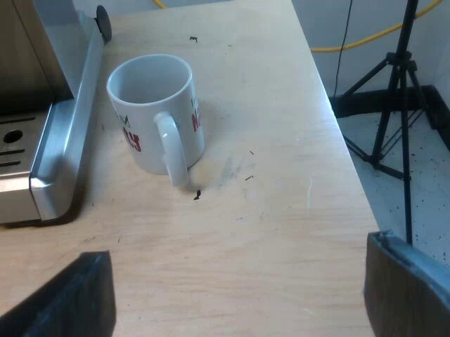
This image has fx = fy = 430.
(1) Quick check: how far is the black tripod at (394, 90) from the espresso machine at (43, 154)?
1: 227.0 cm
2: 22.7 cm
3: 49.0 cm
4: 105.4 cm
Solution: 4
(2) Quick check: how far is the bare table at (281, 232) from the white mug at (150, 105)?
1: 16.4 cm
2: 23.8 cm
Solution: 1
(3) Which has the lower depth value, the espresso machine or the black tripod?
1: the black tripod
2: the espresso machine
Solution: 2
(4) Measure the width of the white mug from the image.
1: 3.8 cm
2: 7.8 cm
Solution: 2
